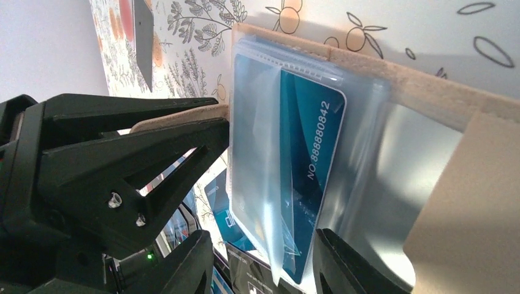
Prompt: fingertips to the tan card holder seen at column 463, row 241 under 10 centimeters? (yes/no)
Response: Yes

